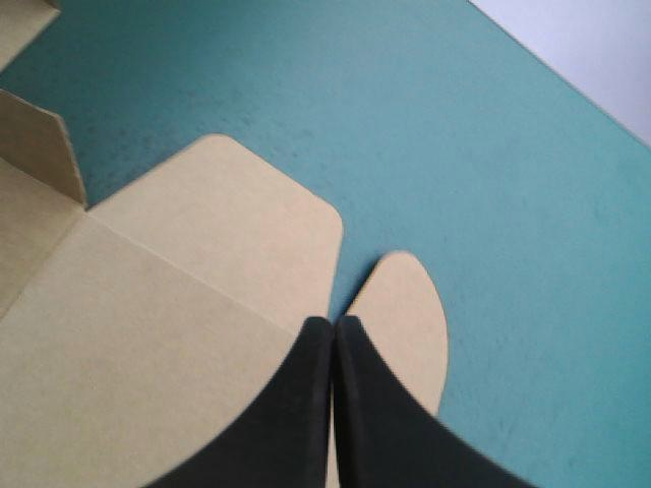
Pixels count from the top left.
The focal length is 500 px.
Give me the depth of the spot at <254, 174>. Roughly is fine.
About 368 mm.
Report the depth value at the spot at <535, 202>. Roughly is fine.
About 443 mm.
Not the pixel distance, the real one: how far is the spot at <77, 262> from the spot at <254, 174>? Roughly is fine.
About 130 mm.
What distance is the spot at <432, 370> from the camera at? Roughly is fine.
About 381 mm.
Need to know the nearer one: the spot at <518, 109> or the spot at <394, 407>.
The spot at <394, 407>.
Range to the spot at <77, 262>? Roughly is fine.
About 319 mm.
